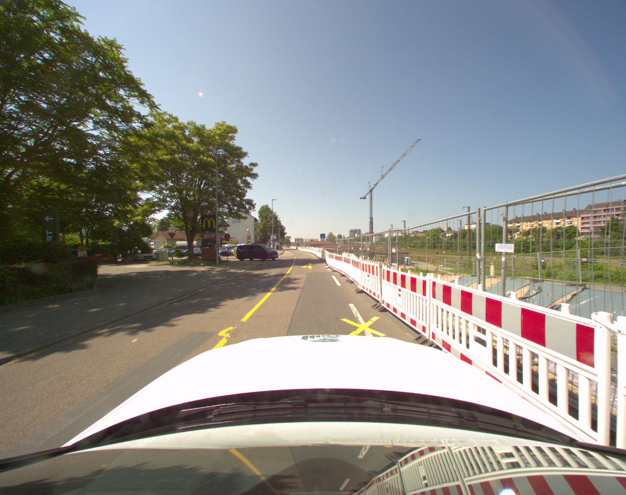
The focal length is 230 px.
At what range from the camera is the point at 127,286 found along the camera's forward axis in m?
9.63

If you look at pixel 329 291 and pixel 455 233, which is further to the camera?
pixel 329 291

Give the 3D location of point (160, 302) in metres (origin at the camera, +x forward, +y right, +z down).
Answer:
(7.10, -4.75, 1.68)

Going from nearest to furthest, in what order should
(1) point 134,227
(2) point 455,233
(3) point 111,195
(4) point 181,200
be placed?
(2) point 455,233 < (3) point 111,195 < (4) point 181,200 < (1) point 134,227

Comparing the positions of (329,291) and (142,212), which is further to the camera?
(142,212)

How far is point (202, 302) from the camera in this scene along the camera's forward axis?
698 centimetres

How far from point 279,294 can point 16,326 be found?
577 cm

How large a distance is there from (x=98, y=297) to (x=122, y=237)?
20.7 meters

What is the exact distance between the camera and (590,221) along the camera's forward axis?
186cm

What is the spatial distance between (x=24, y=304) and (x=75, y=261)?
217 centimetres

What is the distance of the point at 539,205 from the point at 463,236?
1.00 m

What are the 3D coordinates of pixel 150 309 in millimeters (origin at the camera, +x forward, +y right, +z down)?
(6350, -4527, 1708)

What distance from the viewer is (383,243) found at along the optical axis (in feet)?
23.9

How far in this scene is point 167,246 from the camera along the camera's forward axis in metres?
62.5

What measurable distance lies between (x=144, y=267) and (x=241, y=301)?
16.9 m

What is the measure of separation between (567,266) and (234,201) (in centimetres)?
2950

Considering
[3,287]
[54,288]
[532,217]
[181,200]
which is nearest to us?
[532,217]

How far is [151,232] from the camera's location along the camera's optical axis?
2785 cm

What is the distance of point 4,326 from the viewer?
474cm

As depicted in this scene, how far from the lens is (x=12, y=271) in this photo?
6.15 metres

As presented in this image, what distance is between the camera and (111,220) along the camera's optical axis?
428 inches

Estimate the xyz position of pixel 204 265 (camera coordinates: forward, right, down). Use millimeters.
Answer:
(19432, -9344, 1562)

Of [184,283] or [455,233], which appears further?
[184,283]
